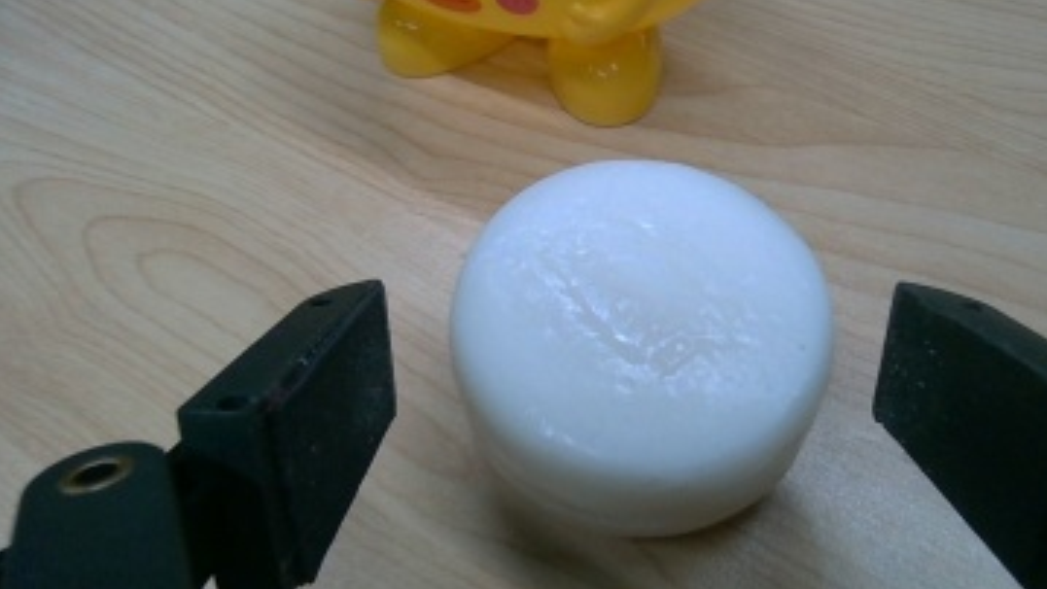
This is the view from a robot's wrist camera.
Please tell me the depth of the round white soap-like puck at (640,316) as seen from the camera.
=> 10.0 cm
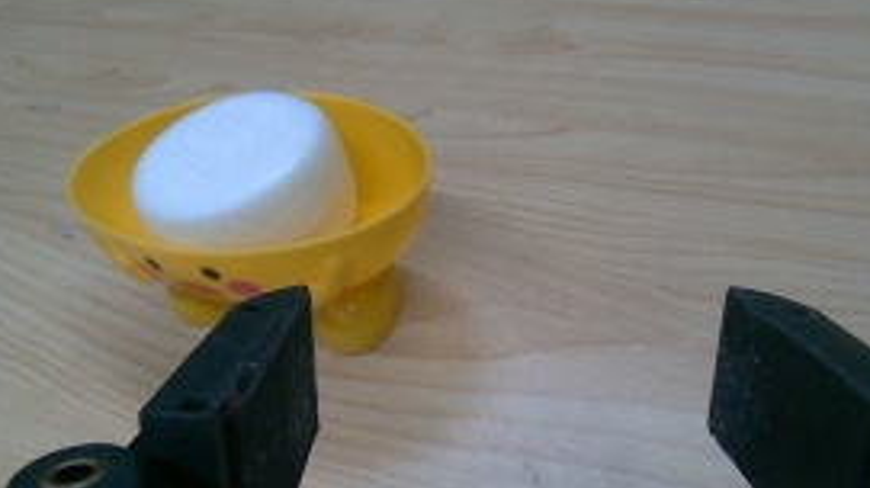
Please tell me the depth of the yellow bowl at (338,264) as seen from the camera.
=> 19.1 cm
